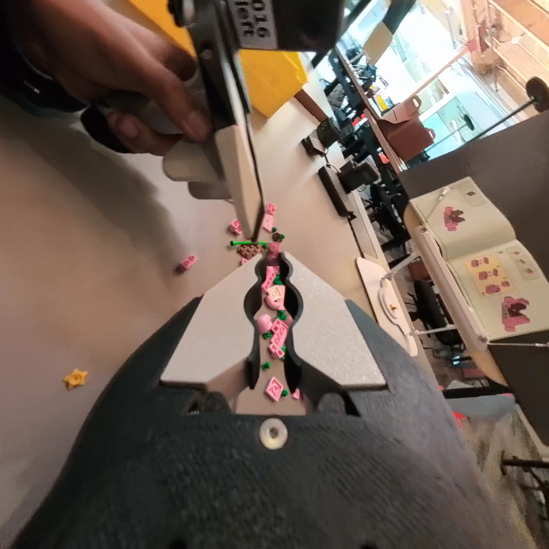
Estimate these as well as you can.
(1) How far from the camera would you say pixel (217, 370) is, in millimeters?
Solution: Pixel (217, 370) sits about 67 millimeters away.
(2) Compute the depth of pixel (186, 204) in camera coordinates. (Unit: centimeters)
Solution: I'd say 24.5 centimeters.
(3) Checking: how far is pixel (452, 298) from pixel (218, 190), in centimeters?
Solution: It's about 38.7 centimeters.
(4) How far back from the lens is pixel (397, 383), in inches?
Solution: Somewhere near 2.5 inches.
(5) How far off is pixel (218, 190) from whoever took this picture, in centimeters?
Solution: Around 18.2 centimeters.
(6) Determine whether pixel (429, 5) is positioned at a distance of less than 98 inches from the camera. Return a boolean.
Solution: False
